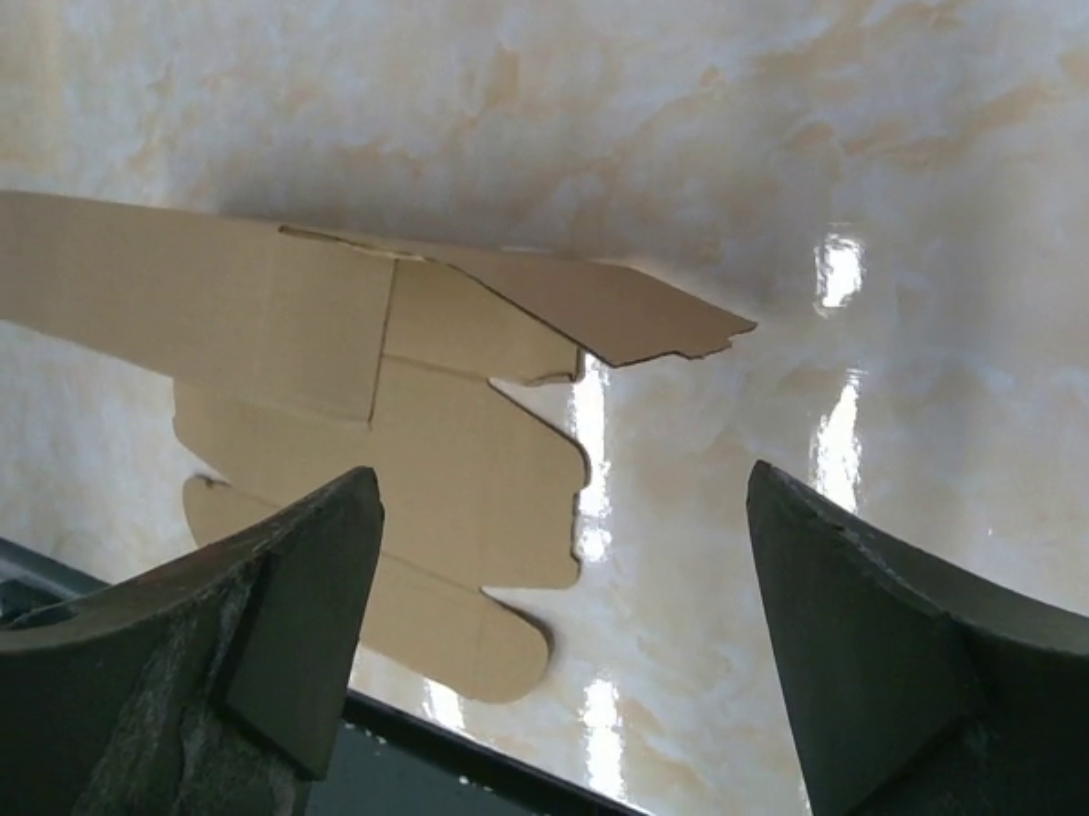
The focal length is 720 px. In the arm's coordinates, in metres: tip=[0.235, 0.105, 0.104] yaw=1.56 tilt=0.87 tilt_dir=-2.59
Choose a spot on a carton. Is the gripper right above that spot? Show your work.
Carton: pixel (321, 355)
Spot straight below the gripper: (727, 406)
Offset right in the image ~ -0.073 m
Offset up in the image ~ 0.021 m
Image right, in the arm's axes = (cos(yaw), sin(yaw)) = (cos(1.56), sin(1.56)) = (0.011, 1.000)
Image up, in the arm's axes = (-sin(yaw), cos(yaw)) = (-1.000, 0.011)
Move = offset right * image right + offset up * image up = -0.073 * (0.011, 1.000) + 0.021 * (-1.000, 0.011) = (-0.022, -0.073) m
Target = tip + move = (0.235, 0.105) + (-0.022, -0.073) = (0.213, 0.032) m
Length of the move = sqrt((-0.022)**2 + (-0.073)**2) = 0.076 m
Lined up (within 0.02 m)? 0.076 >= 0.02, so no
